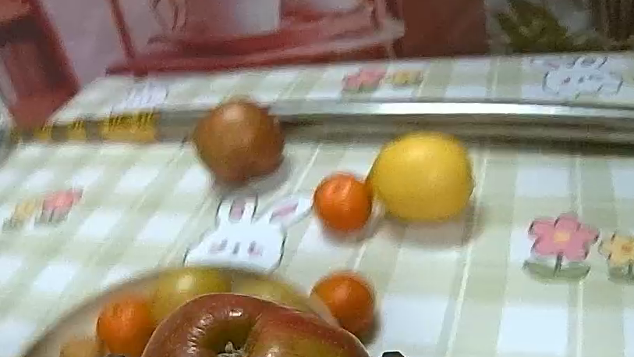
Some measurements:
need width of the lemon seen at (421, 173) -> 2.5 inches
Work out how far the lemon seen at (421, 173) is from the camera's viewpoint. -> 12.8 inches
